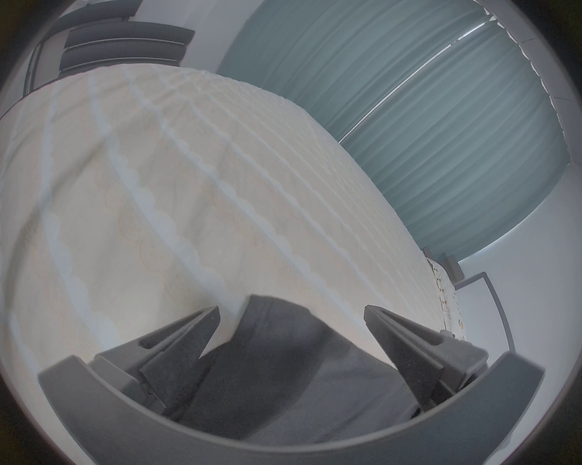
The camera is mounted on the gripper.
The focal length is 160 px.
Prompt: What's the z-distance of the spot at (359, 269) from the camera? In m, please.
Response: Roughly 0.248 m from the viewpoint.

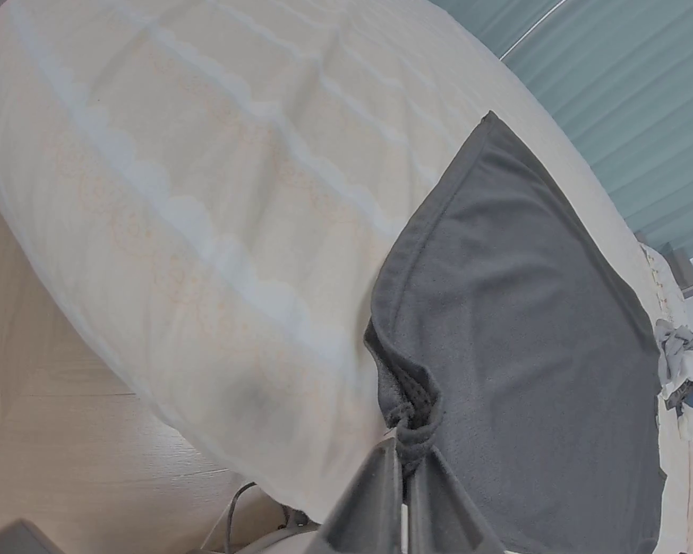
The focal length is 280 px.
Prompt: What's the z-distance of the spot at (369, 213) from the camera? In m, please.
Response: Roughly 0.152 m from the viewpoint.

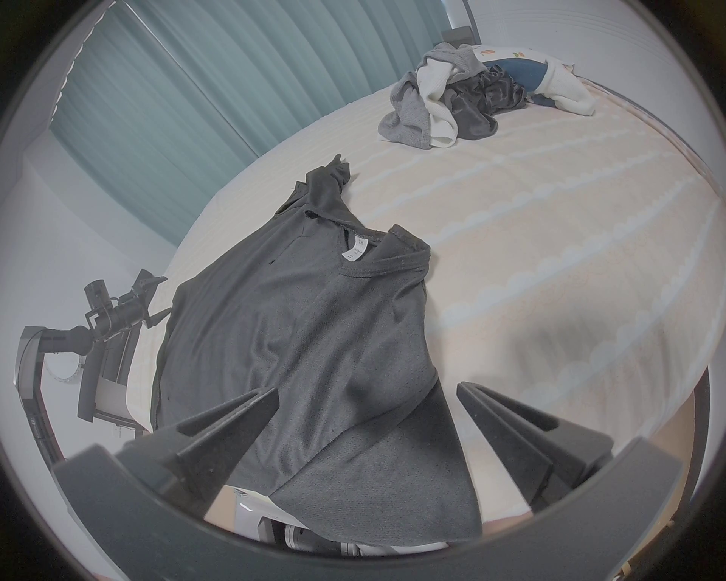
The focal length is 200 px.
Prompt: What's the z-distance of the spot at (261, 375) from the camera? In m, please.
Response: Roughly 0.182 m from the viewpoint.

